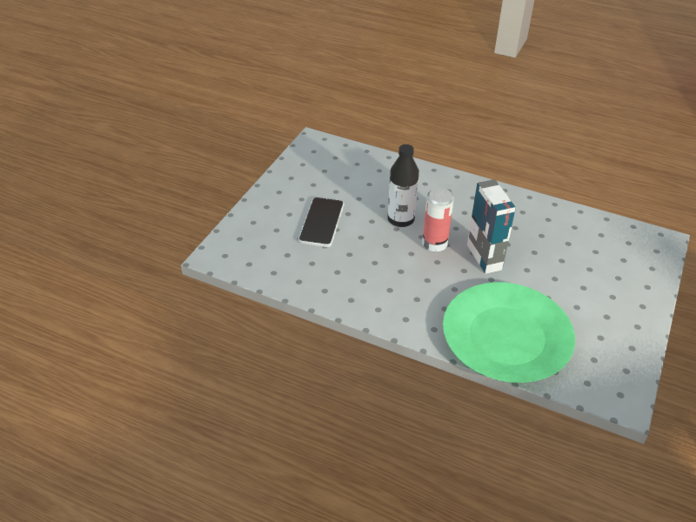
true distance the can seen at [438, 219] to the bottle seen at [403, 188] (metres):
0.11
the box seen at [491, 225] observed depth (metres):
1.42
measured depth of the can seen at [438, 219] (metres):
1.48
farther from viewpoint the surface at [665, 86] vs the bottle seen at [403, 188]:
surface at [665, 86]
